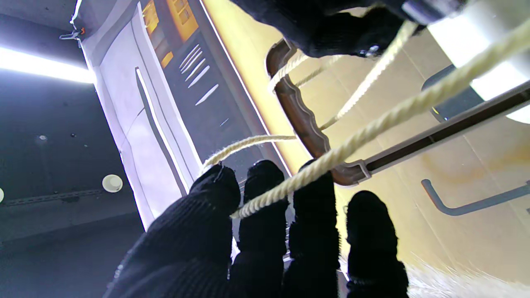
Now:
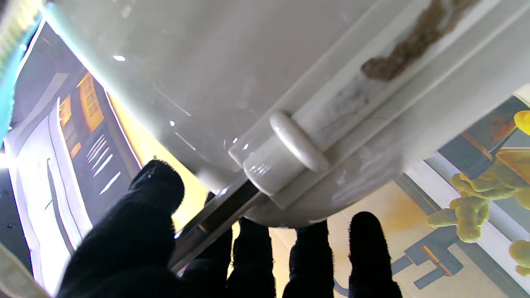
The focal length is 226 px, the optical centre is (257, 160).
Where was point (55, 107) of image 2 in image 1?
[137, 13]
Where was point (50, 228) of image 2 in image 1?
[143, 132]
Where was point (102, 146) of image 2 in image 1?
[197, 57]
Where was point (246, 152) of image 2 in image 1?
out of view
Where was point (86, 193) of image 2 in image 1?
[181, 103]
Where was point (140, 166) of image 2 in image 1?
[242, 79]
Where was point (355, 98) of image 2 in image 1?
out of view
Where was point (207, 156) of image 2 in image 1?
out of view
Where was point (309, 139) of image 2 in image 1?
out of view
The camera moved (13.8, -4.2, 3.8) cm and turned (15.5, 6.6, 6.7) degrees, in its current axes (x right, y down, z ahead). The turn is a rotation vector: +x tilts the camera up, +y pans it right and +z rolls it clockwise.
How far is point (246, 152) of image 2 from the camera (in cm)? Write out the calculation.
Same point in image 1: out of view, so can't triangulate
Depth by eye ≈ 7.0 cm
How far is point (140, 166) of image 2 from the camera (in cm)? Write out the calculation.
Same point in image 1: (242, 79)
Lens distortion: small
Corrected for the turn = (242, 79) rotated by (-15.5, -6.6, -6.7) degrees = (211, 146)
Shift in x = 211 - 140 = 71 px
Pixels from centre = 211 - 257 = -46 px
Depth = (focal length × move right - pixels from centre × move ahead) / shift = (226 × 13.8 - (-46) × 3.8) / 71 = (3118.8 - (-174.8)) / 71 = 3293.6 / 71 = 46.4 cm
